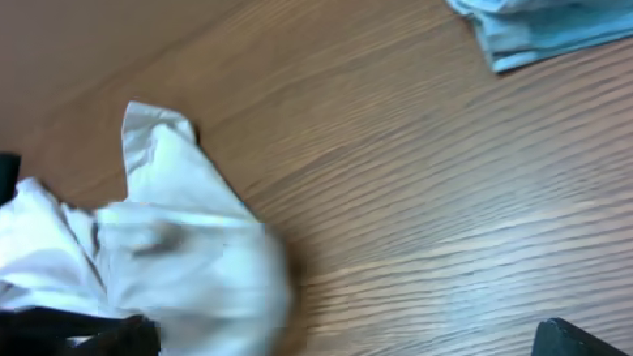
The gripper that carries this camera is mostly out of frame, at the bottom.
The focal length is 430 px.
How far must the jaws travel forward to reach the level of the shorts at (180,265)?
(A) 22.5cm
(B) 36.4cm

A

On which side, left or right, of the fingers is the shorts at (180,265)?
(A) left
(B) right

A

